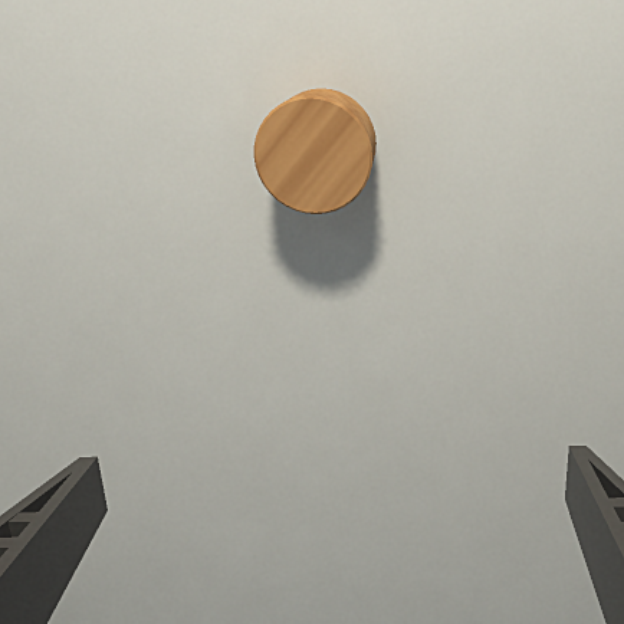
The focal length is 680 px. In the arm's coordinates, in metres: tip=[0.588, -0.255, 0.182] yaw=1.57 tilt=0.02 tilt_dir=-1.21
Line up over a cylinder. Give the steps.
Cylinder: at (315, 151)
Going straight down, the gripper lands at: (382, 192)
Gap right in the image ~ -0.023 m
Gap up in the image ~ 0.024 m
Image right, in the arm's axes = (cos(yaw), sin(yaw)) = (cos(1.57), sin(1.57)) = (0.001, 1.000)
Image up, in the arm's axes = (-sin(yaw), cos(yaw)) = (-1.000, 0.001)
Move = gap right * image right + gap up * image up = -0.023 * (0.001, 1.000) + 0.024 * (-1.000, 0.001) = (-0.024, -0.023) m
New position = tip + move = (0.588, -0.255) + (-0.024, -0.023) = (0.564, -0.278) m
Distance to move = sqrt((-0.024)**2 + (-0.023)**2) = 0.033 m
Lined up before the move (within 0.02 m)? 0.033 >= 0.02, so no
